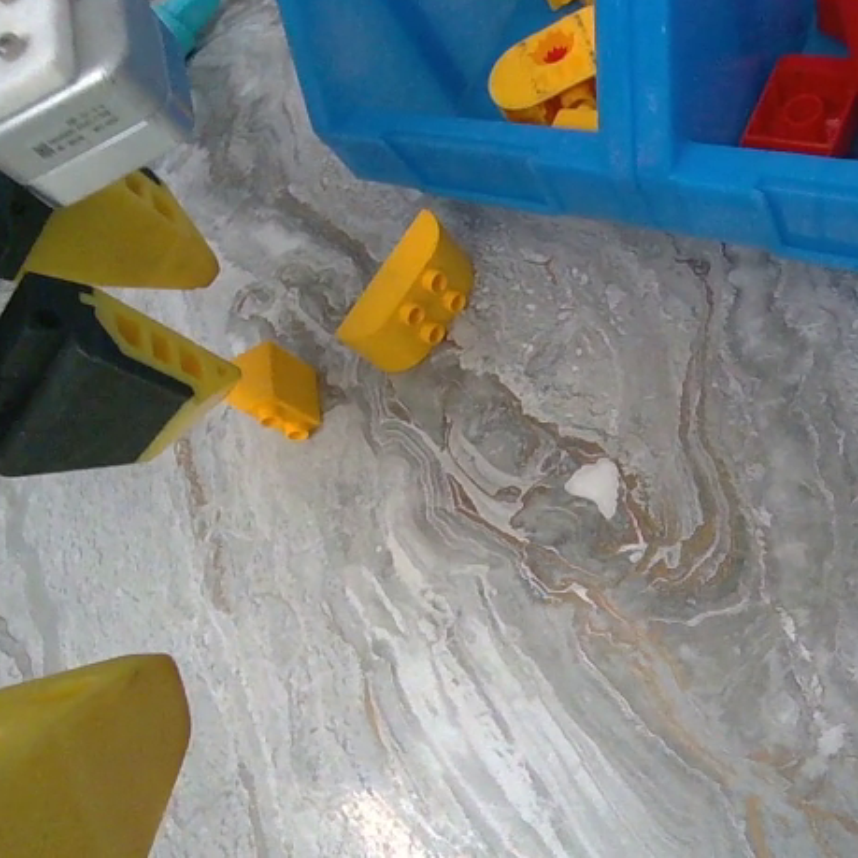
The axial distance from the jaws to the blue tray seen at [397, 40] is twenty-eight centimetres.
In the plane perpendicular to the gripper's axis, the tool must move to align with the blue tray seen at [397, 40] by six centimetres left and eight centimetres up.
